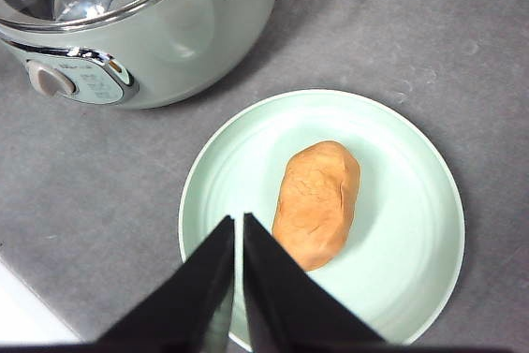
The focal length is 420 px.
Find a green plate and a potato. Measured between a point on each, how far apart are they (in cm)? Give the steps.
Green plate: pixel (392, 275), depth ~ 29.7 cm
Potato: pixel (319, 184), depth ~ 27.6 cm
Gap in the image plane ~ 8.5 cm
Depth gap = 29.7 - 27.6 = 2.1 cm
Total distance = sqrt(gap in the image plane**2 + depth gap**2) = sqrt(8.5**2 + 2.1**2) = 8.8 cm
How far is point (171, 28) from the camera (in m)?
0.296
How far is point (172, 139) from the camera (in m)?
0.385
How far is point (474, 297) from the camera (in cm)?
28.6
